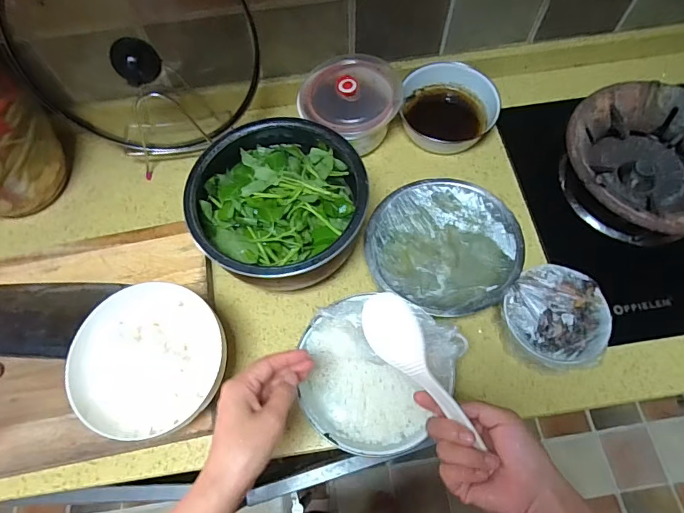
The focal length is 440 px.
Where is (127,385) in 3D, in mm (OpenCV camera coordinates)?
(-239, 143, 483)

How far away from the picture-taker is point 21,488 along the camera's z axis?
1.778ft

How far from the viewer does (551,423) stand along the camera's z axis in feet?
4.58

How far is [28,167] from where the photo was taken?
0.61 metres

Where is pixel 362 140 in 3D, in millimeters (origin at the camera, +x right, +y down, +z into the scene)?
(32, -182, 687)

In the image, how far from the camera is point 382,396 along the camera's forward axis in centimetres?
54.5

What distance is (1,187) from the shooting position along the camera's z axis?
0.59 metres

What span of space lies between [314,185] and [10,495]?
54.8 centimetres

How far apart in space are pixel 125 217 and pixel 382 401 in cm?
48.3

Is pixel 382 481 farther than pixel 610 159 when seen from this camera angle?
Yes

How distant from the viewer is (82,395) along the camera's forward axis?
48.0 cm

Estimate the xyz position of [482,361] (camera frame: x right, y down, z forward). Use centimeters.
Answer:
(18.8, 14.1, 58.4)

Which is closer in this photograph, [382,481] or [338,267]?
[338,267]

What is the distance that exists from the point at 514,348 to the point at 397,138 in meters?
0.39

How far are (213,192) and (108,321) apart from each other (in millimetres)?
213

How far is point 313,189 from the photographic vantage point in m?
0.58

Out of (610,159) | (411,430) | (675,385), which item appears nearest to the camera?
(411,430)

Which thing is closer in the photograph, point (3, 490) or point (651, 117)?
point (3, 490)

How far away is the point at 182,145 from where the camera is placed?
0.71 metres

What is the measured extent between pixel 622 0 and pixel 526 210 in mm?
396

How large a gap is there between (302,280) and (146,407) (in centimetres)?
25.7

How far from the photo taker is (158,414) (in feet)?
1.60

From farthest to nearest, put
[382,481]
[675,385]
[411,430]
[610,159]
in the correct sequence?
[382,481]
[610,159]
[675,385]
[411,430]
